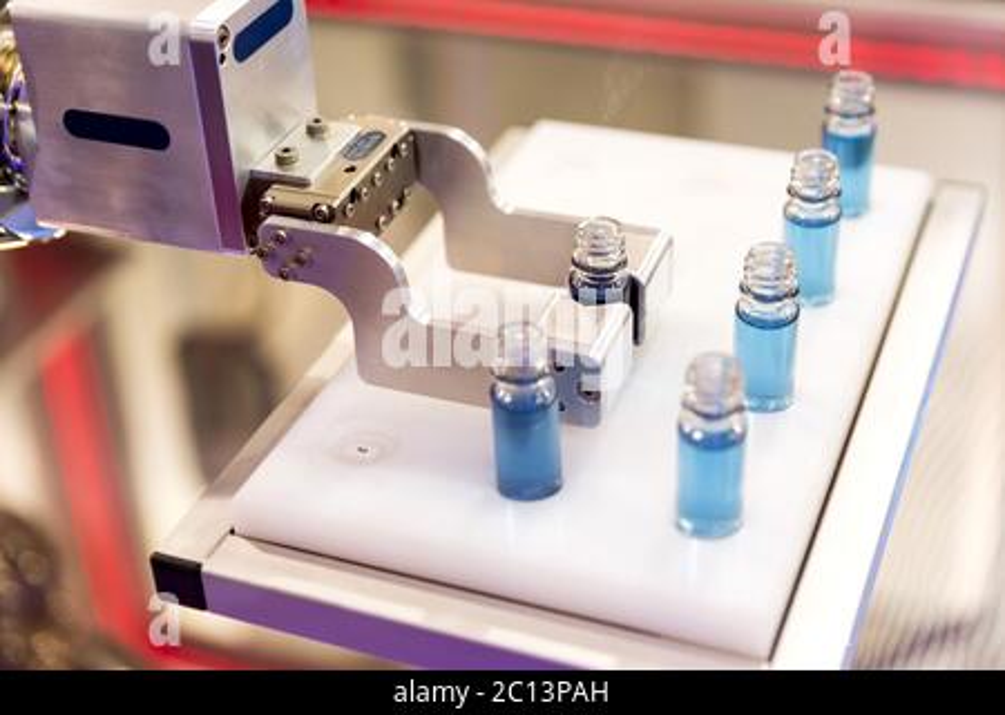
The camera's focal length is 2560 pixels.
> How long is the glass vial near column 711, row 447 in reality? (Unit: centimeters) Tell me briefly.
It measures roughly 5.5 centimetres.
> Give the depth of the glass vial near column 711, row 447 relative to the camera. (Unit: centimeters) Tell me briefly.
76.4 centimetres or so.
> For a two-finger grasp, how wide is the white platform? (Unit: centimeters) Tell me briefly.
Roughly 17.2 centimetres.
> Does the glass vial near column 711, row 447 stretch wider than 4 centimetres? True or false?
false
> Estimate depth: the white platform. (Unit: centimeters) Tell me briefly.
The white platform sits about 81.7 centimetres away.
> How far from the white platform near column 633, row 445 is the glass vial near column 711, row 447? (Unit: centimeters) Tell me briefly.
Approximately 5.7 centimetres.
